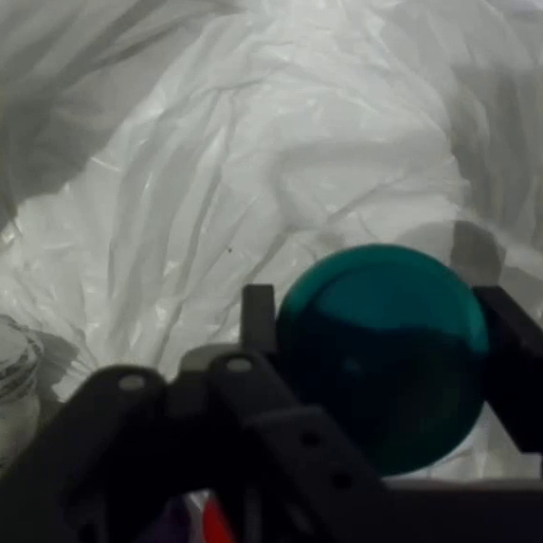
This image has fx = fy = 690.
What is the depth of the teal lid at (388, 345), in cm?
15.6
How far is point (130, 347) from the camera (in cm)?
23.9
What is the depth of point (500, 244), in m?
0.21
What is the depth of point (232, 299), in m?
0.24
